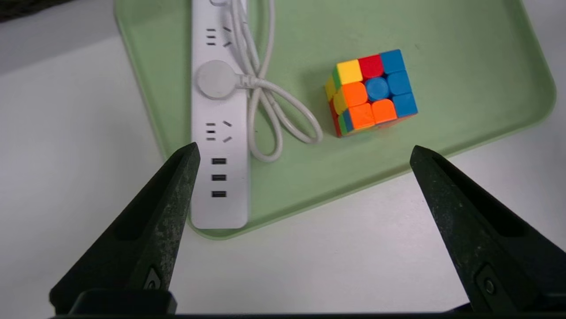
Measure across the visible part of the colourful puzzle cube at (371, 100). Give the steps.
Physical size ≈ 5.7 cm
Edge pixels: (361, 58), (377, 126)
Size in the image = √((377 - 361)² + (126 - 58)²) = 70 px
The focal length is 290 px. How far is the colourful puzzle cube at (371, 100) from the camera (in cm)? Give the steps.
Distance from the camera = focal length × physical size / size in the image = 290 × 5.7 / 70 = 23.6 cm
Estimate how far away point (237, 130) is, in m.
0.248
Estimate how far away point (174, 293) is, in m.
0.270
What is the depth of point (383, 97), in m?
0.228
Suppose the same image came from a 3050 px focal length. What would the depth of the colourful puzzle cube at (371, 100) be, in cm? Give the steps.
Distance from the camera = focal length × physical size / size in the image = 3050 × 5.7 / 70 = 248.4 cm
